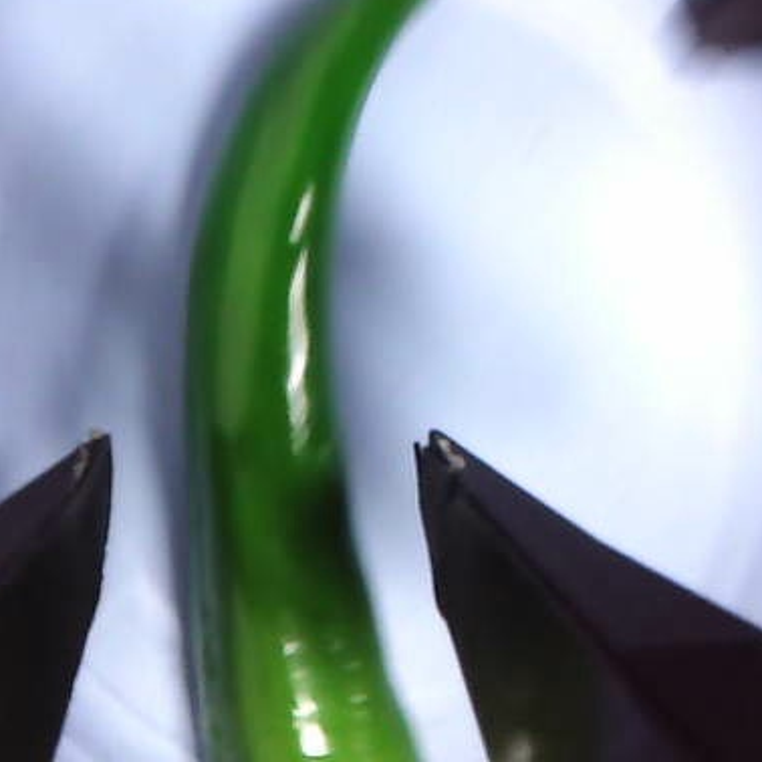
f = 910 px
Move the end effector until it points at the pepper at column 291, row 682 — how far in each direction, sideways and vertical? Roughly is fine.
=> For a straight-on approach to the pepper at column 291, row 682, shift the end effector 0 centimeters right and 5 centimeters down.
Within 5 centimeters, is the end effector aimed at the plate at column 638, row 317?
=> no
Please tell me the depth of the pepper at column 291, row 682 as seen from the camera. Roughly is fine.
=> Relative to the camera, the pepper at column 291, row 682 sits at a depth of 16 centimeters.
